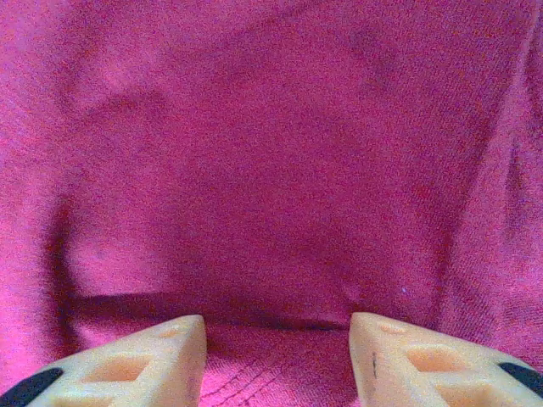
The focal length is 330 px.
Along the camera's viewing axis, pixel <241, 256> is ten centimetres out.
Along the camera's viewing axis, pixel <126, 124> is ten centimetres out.
Along the camera's viewing axis, pixel <319, 299> is ten centimetres out.
Along the camera's viewing axis, pixel <207, 294> is ten centimetres out.
Along the camera's viewing axis, pixel <13, 309> is ten centimetres out.
Along the camera's viewing axis, pixel <114, 335> is ten centimetres out.
